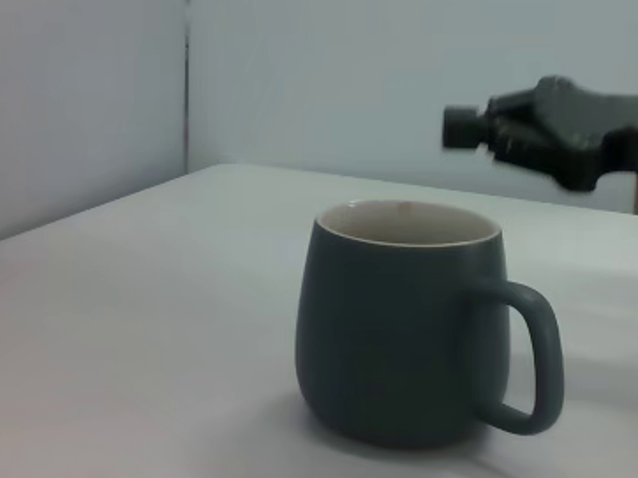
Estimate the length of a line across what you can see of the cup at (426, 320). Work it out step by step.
Actual size ≈ 11.6 cm
Endpoints: (420, 201), (434, 448)
Size in the image = √((434 - 420)² + (448 - 201)²) = 247 px
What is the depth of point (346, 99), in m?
0.949
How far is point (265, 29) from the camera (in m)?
0.961
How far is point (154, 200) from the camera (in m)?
0.852
